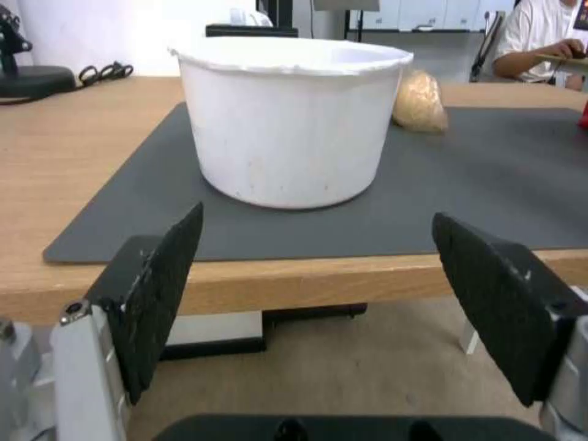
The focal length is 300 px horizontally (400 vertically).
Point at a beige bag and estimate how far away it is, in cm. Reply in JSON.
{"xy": [419, 100], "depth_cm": 43.7}
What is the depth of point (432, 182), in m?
0.325
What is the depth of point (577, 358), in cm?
6.6
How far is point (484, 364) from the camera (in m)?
1.156
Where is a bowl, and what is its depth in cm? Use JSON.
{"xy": [287, 117], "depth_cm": 22.9}
